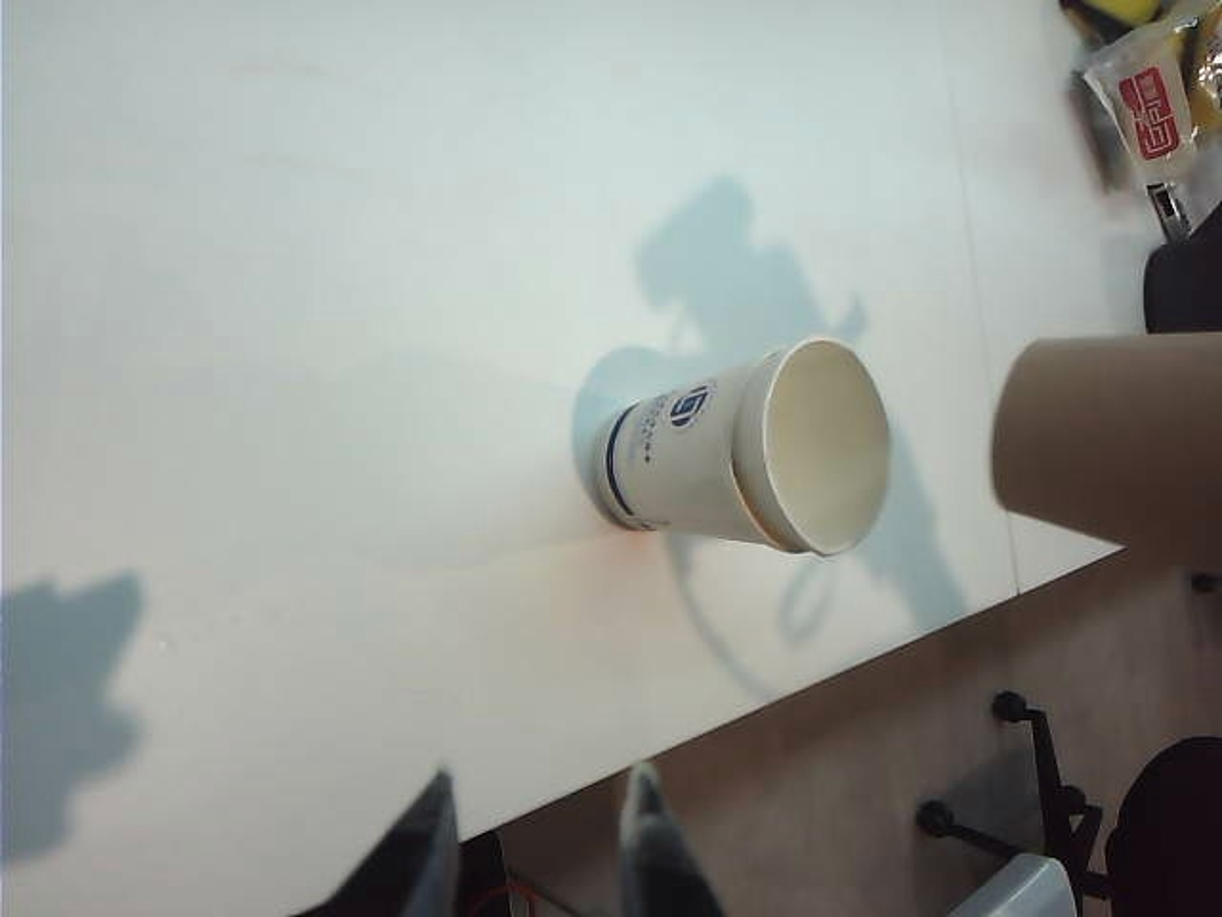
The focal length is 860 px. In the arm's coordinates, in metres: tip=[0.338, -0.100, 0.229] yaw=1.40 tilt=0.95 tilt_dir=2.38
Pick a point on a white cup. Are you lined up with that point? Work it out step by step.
White cup: at (728, 449)
Where the gripper would land if lowered straight down: (154, 712)
Offset right in the picture ≈ 0.145 m
Offset up in the picture ≈ 0.087 m
Picture right, in the arm's axes = (cos(yaw), sin(yaw)) = (cos(1.40), sin(1.40)) = (0.170, 0.985)
Picture up, in the arm's axes = (-sin(yaw), cos(yaw)) = (-0.985, 0.170)
Move = offset right × picture right + offset up × picture up = 0.145 × (0.170, 0.985) + 0.087 × (-0.985, 0.170) = (-0.061, 0.158) m
Target = tip + move = (0.338, -0.100) + (-0.061, 0.158) = (0.277, 0.058) m
Distance to move = √((-0.061)² + 0.158²) = 0.169 m
Lined up (within 0.02 m)? 0.169 ≥ 0.02, so no
